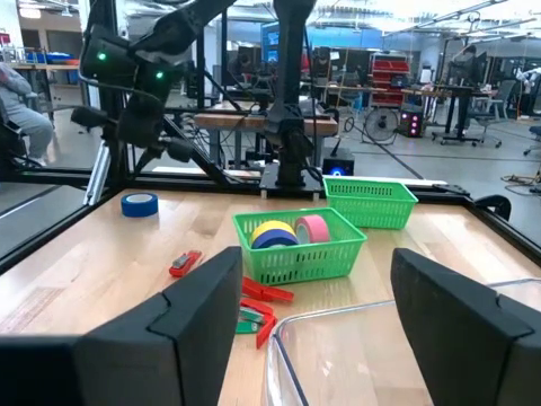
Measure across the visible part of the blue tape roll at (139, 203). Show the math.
True size ≈ 6.0 cm
Opposite edges: (121, 205), (158, 205)
Size in pixels = 158 - 121 = 37 px
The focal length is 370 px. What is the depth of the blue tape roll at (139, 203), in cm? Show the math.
Distance = focal length * true size / size in pixels = 370 * 6.0 / 37 = 60.0 cm
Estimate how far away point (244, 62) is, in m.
2.770
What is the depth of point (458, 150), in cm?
454.2
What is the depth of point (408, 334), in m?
0.094
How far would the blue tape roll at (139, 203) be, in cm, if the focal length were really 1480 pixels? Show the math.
Distance = focal length * true size / size in pixels = 1480 * 6.0 / 37 = 240.0 cm
